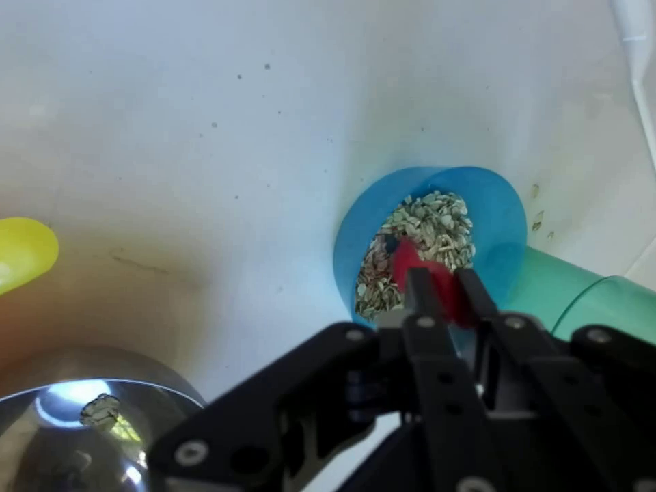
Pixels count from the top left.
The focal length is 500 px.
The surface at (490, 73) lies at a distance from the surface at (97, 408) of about 28.4 centimetres.
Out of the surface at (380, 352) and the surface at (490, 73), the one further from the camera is the surface at (490, 73).
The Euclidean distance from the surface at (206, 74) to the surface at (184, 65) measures 1.0 centimetres.
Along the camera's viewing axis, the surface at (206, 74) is 22.4 centimetres out.
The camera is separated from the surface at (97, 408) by 25.7 centimetres.
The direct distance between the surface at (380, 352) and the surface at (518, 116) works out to 25.3 centimetres.
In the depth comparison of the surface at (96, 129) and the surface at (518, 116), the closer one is the surface at (96, 129).
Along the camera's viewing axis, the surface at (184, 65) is 21.9 centimetres out.
